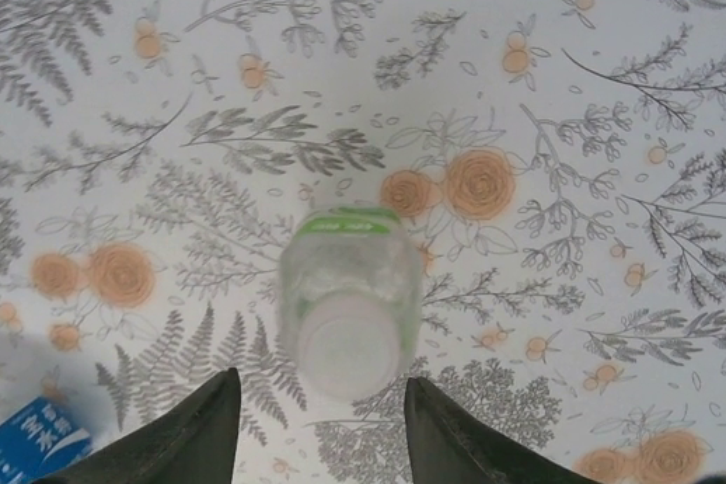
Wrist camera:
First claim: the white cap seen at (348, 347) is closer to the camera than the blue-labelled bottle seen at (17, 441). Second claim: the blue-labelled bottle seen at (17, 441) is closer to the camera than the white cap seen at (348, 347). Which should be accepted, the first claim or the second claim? the first claim
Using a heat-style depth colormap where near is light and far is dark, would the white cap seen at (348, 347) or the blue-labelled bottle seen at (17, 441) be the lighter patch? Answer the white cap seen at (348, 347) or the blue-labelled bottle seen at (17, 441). the white cap
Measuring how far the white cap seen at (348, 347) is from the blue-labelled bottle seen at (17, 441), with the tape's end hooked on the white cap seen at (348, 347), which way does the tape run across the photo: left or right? left
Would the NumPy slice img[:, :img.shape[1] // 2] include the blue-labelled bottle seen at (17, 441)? yes
